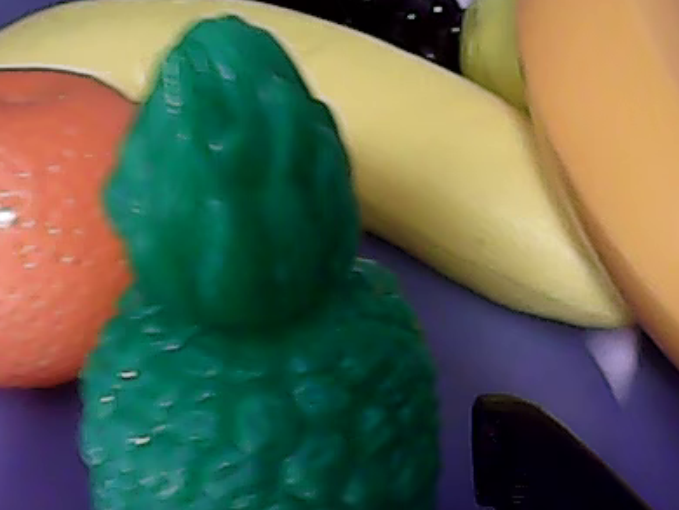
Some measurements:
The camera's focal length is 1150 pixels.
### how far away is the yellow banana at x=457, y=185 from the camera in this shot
Approx. 193mm.

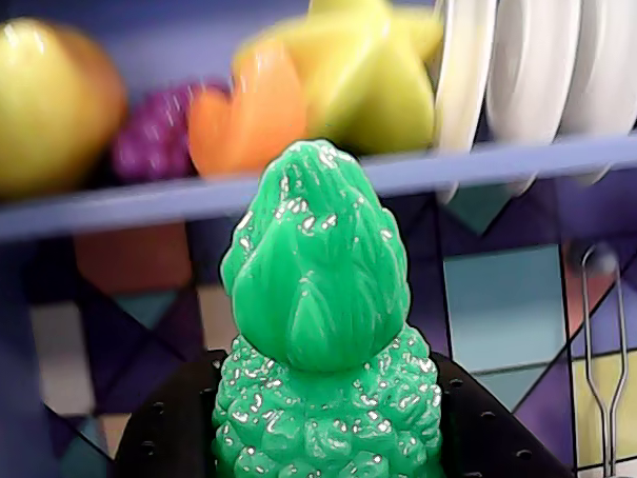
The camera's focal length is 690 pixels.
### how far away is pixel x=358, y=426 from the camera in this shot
Approx. 105mm.

